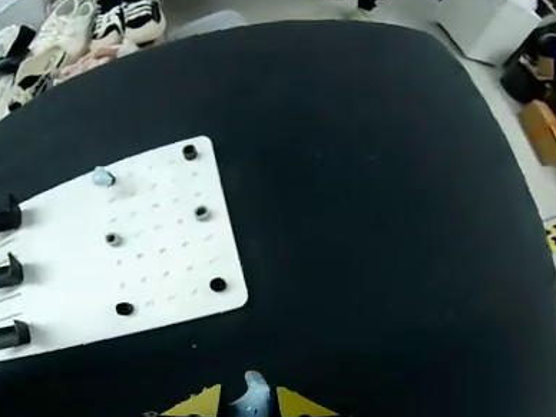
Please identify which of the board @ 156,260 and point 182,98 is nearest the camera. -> The board @ 156,260, I think.
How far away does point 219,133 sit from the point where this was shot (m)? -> Estimated at 0.284 metres.
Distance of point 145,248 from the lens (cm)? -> It's about 23.3 centimetres away.
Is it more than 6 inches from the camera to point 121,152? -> Yes.
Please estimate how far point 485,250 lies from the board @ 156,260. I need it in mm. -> The distance is about 323 millimetres.
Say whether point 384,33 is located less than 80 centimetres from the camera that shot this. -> Yes.
